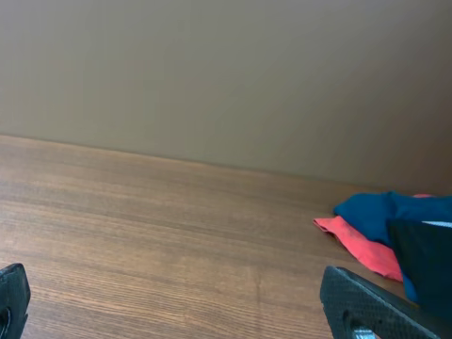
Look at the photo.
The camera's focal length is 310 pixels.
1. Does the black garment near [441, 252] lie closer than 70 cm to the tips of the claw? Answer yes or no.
Yes.
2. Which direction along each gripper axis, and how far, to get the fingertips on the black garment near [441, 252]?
30.7 cm to the right, 16.9 cm down and 21.6 cm forward.
